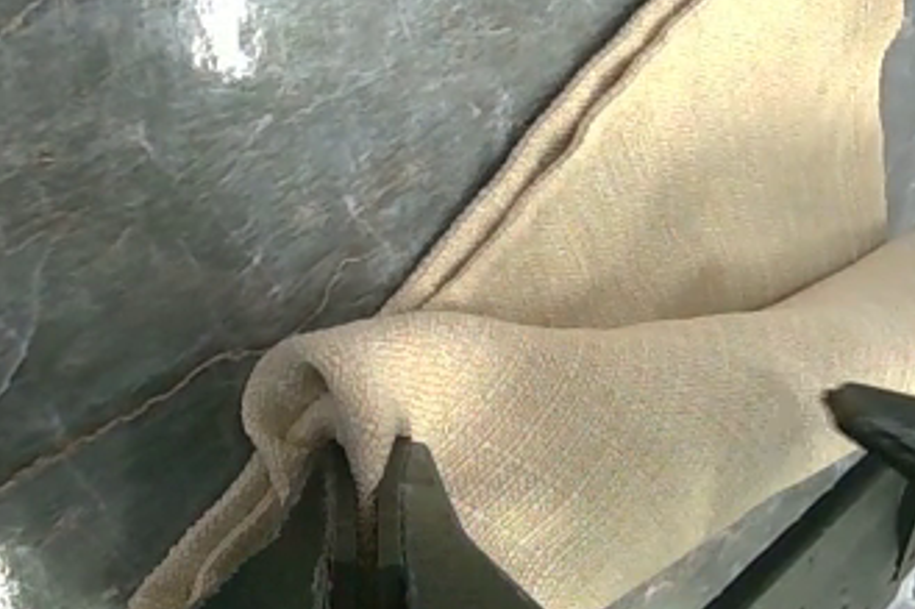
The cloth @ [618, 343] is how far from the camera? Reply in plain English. That's 18.0cm.
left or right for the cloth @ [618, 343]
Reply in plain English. Easy: right.
